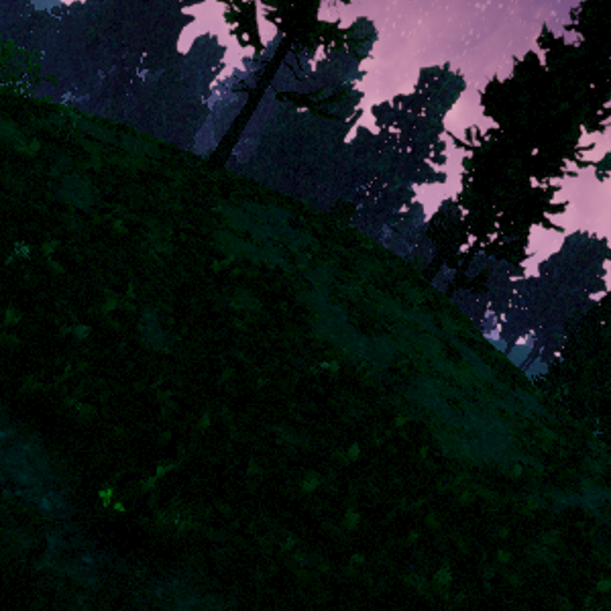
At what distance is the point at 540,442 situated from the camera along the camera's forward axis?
14943 mm

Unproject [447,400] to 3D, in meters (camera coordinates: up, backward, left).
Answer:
(-2.10, -14.57, -3.19)

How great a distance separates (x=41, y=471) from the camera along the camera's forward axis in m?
4.60

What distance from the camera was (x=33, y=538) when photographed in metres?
3.76

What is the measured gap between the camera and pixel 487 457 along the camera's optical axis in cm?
1308

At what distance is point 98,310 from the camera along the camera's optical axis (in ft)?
32.5

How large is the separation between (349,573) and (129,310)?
6237 millimetres

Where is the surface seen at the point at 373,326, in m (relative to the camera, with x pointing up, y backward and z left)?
(-0.50, -15.72, -1.67)

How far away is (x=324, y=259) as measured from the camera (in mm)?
17066

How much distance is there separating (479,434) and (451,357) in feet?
10.1

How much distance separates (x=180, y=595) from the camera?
401 centimetres

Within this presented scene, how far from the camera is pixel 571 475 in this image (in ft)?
45.6

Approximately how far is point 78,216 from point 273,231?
534 centimetres

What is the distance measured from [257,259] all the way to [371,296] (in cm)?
338

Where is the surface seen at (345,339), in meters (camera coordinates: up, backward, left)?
(-0.74, -14.83, -0.92)

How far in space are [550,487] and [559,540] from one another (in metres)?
2.14

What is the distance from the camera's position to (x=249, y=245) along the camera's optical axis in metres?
15.6
